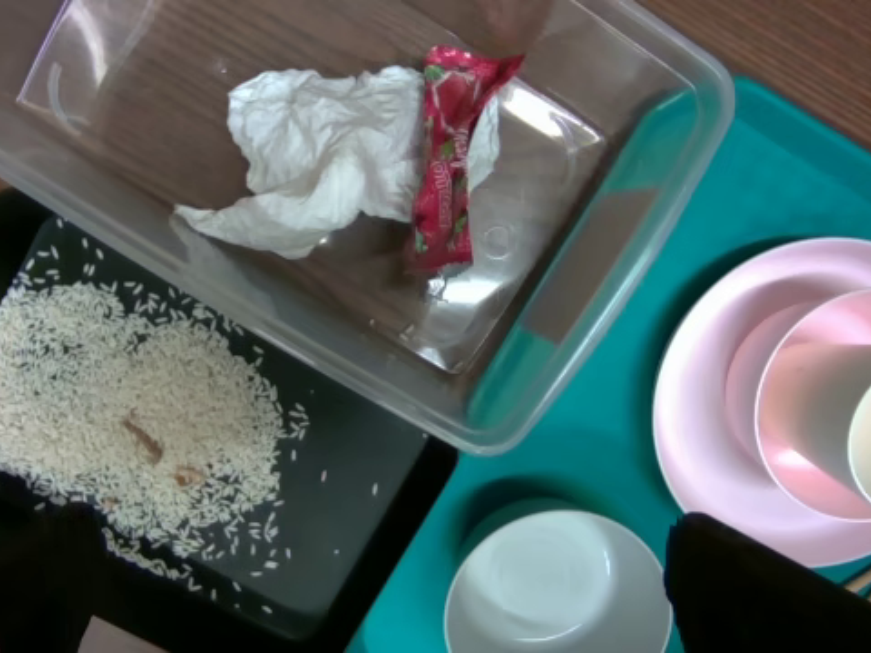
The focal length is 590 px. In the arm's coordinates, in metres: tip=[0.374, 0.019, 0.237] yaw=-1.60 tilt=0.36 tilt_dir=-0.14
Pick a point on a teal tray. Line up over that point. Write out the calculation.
Teal tray: at (795, 184)
Going straight down, the gripper lands at: (371, 370)
Gap right in the picture: about 0.238 m
Gap up in the picture: about 0.092 m
Picture right, in the arm's axes = (cos(yaw), sin(yaw)) = (cos(-1.60), sin(-1.60)) = (-0.029, -1.000)
Picture up, in the arm's axes = (-sin(yaw), cos(yaw)) = (1.000, -0.029)
Move = gap right * picture right + gap up * picture up = 0.238 * (-0.029, -1.000) + 0.092 * (1.000, -0.029) = (0.085, -0.241) m
New position = tip + move = (0.374, 0.019) + (0.085, -0.241) = (0.459, -0.222) m
Distance to move = sqrt(0.085^2 + (-0.241)^2) = 0.256 m
Lined up to begin with (within 0.02 m)? 0.256 >= 0.02, so no
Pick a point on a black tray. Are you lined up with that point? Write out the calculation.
Black tray: at (363, 445)
Going straight down, the gripper lands at: (371, 370)
Gap right in the picture: about -0.003 m
Gap up in the picture: about -0.060 m
Picture right, in the arm's axes = (cos(yaw), sin(yaw)) = (cos(-1.60), sin(-1.60)) = (-0.029, -1.000)
Picture up, in the arm's axes = (-sin(yaw), cos(yaw)) = (1.000, -0.029)
Move = gap right * picture right + gap up * picture up = -0.003 * (-0.029, -1.000) + (-0.060) * (1.000, -0.029) = (-0.060, 0.005) m
New position = tip + move = (0.374, 0.019) + (-0.060, 0.005) = (0.314, 0.024) m
Distance to move = sqrt((-0.060)^2 + 0.005^2) = 0.060 m
Lined up (within 0.02 m)? 0.060 >= 0.02, so no
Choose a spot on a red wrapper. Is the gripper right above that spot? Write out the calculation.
Red wrapper: at (465, 75)
Going straight down, the gripper lands at: (371, 370)
Gap right in the picture: about 0.047 m
Gap up in the picture: about 0.139 m
Picture right, in the arm's axes = (cos(yaw), sin(yaw)) = (cos(-1.60), sin(-1.60)) = (-0.029, -1.000)
Picture up, in the arm's axes = (-sin(yaw), cos(yaw)) = (1.000, -0.029)
Move = gap right * picture right + gap up * picture up = 0.047 * (-0.029, -1.000) + 0.139 * (1.000, -0.029) = (0.138, -0.051) m
New position = tip + move = (0.374, 0.019) + (0.138, -0.051) = (0.512, -0.032) m
Distance to move = sqrt(0.138^2 + (-0.051)^2) = 0.147 m
Lined up (within 0.02 m)? 0.147 >= 0.02, so no
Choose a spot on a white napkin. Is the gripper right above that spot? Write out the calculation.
White napkin: at (327, 133)
Going straight down, the gripper lands at: (371, 370)
Gap right in the picture: about -0.021 m
Gap up in the picture: about 0.107 m
Picture right, in the arm's axes = (cos(yaw), sin(yaw)) = (cos(-1.60), sin(-1.60)) = (-0.029, -1.000)
Picture up, in the arm's axes = (-sin(yaw), cos(yaw)) = (1.000, -0.029)
Move = gap right * picture right + gap up * picture up = -0.021 * (-0.029, -1.000) + 0.107 * (1.000, -0.029) = (0.108, 0.018) m
New position = tip + move = (0.374, 0.019) + (0.108, 0.018) = (0.482, 0.037) m
Distance to move = sqrt(0.108^2 + 0.018^2) = 0.109 m
Lined up (within 0.02 m)? 0.109 >= 0.02, so no
